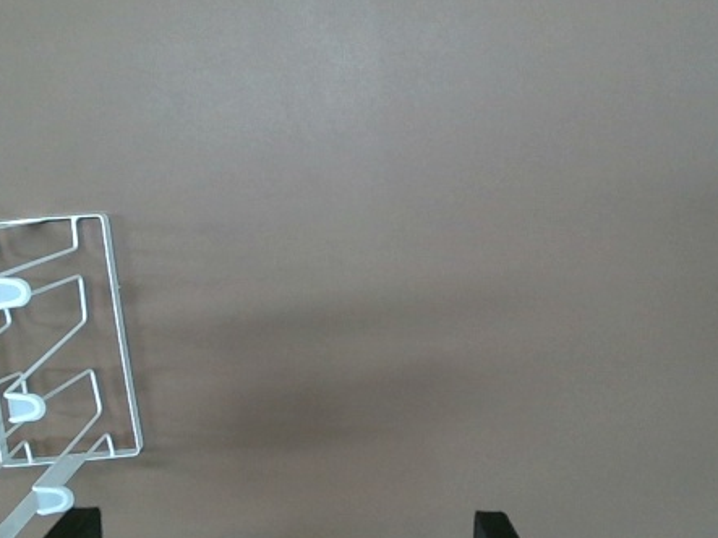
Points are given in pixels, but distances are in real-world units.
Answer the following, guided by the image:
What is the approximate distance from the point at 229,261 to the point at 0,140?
22.4 cm

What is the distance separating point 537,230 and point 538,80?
0.429 feet

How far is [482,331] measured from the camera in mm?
586

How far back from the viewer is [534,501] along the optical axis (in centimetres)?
61.8

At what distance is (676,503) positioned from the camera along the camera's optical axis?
0.627 metres

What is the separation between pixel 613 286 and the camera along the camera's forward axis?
58.6 cm

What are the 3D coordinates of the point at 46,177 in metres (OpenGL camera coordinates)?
(-0.275, 0.081, -0.540)

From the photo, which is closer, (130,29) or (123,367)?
(130,29)

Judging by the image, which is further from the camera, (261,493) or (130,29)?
(261,493)

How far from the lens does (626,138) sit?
0.564 metres

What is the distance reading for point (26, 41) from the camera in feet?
1.708

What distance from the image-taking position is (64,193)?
21.38 inches

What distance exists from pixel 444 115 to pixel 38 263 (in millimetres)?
384

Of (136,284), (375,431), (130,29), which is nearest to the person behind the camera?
(130,29)

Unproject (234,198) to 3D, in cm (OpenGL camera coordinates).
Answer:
(-11.1, 6.2, -55.3)

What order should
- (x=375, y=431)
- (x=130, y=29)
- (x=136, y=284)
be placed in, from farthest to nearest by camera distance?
(x=375, y=431)
(x=136, y=284)
(x=130, y=29)

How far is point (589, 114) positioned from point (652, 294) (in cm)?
17.6

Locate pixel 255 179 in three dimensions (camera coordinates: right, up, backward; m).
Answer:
(-0.092, 0.079, -0.551)

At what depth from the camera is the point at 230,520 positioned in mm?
604

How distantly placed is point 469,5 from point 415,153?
13.0 centimetres

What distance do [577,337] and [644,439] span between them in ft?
0.414

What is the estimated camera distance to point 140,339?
56.9 centimetres

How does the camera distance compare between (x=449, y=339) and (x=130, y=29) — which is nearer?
(x=130, y=29)
